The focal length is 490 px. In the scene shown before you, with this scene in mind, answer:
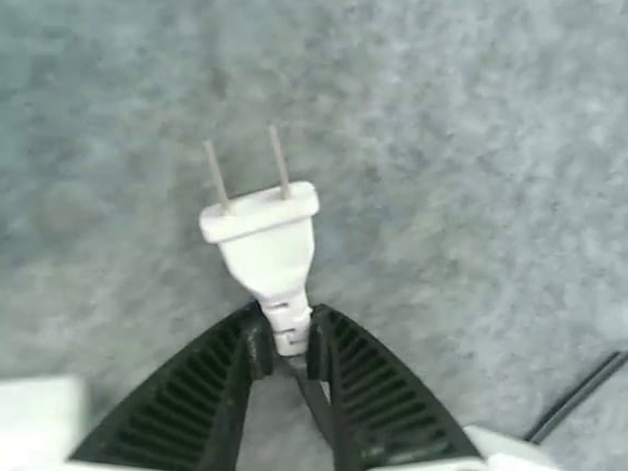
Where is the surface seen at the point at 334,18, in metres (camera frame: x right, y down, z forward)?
(0.004, -0.045, 0.104)

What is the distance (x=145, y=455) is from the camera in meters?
0.079

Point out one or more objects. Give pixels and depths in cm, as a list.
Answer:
- white two-prong plug (263, 236): 9.8 cm

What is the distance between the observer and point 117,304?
0.107 m

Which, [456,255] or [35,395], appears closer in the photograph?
[35,395]

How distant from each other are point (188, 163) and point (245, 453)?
7.7 cm

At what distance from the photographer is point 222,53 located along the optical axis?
9.9cm

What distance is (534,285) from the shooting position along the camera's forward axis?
14.3 cm

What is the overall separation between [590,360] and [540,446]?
0.034 m

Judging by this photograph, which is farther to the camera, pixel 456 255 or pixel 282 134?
pixel 456 255

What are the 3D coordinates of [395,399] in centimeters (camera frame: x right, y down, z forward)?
(1.5, 3.1, 9.2)

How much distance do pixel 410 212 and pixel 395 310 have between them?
2.7 cm

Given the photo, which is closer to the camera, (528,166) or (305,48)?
(305,48)

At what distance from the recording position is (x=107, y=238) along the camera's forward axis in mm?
102

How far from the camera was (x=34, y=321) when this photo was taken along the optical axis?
4.04 inches

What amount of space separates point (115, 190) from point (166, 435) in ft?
0.159

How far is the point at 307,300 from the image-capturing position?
4.76 inches

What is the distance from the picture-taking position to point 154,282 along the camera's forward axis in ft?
0.354
